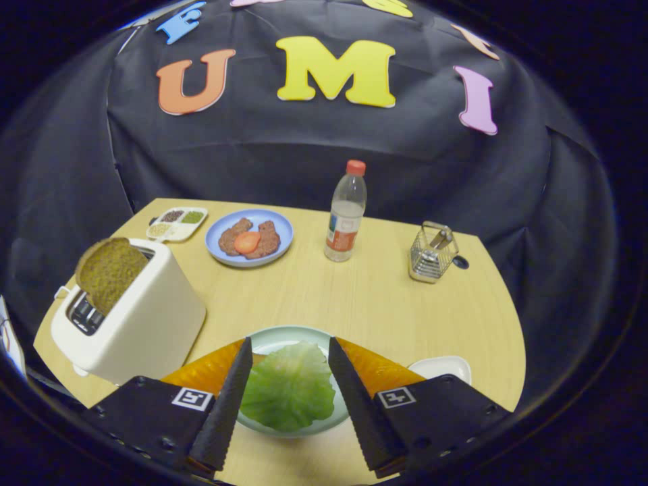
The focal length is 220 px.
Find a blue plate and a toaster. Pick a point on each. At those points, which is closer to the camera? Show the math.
Blue plate: at (257, 214), depth ~ 58.2 cm
Toaster: at (128, 343), depth ~ 15.8 cm
Comparison: 15.8 < 58.2
Closer: toaster
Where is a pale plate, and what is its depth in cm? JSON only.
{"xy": [273, 338], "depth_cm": 30.2}
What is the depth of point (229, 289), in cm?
39.8
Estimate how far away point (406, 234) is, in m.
0.547
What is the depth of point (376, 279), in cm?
42.6
